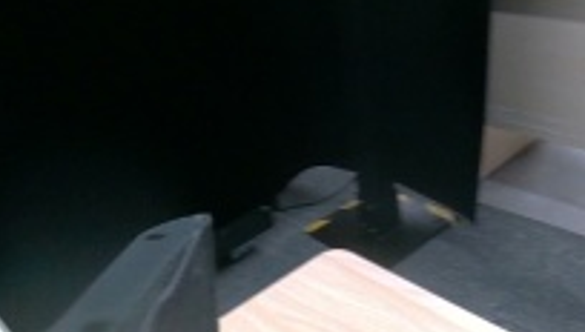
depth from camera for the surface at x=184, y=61 ~143 cm
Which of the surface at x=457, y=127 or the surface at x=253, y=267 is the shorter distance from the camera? the surface at x=457, y=127
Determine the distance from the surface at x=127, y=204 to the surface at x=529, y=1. ~108 cm
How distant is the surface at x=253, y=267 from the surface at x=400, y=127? ~56 cm
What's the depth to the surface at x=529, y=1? ~153 cm
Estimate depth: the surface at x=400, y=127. ~156 cm
